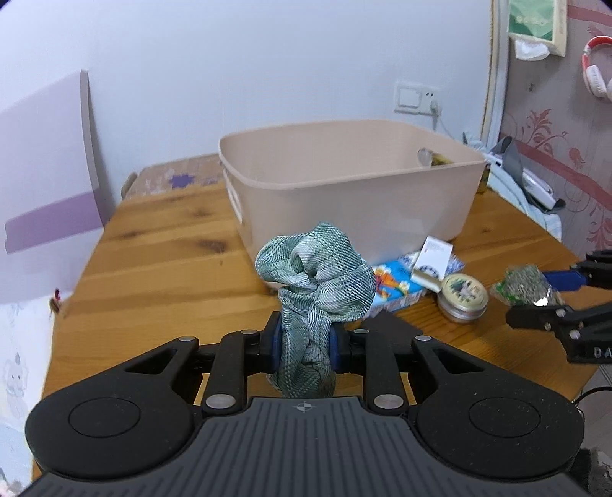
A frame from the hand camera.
1. Work out how far the spot at pixel (218, 398) is from the camera's viewpoint. [m] Tell me briefly.
I'd estimate 0.061 m.
2. How far does the camera sit from the spot at pixel (437, 236)? [m] Tell me briefly.
Maybe 0.303 m.
3. Does the camera see the green plaid scrunchie @ (318, 279) from a shorter distance than the spot at pixel (393, 63)? (yes/no)
yes
4. Checking: how far is the spot at pixel (186, 187) from my camera right now? [m] Tell me briefly.
It's 0.485 m away.
5. Nearer to camera: the beige bin @ (344, 199), or the spot at pixel (182, 133)? Tell me briefly.
Going with the beige bin @ (344, 199).
6. Distance from camera: which is greater, the spot at pixel (411, 251) or the spot at pixel (324, 390)? Tell me briefly.
That would be the spot at pixel (411, 251).
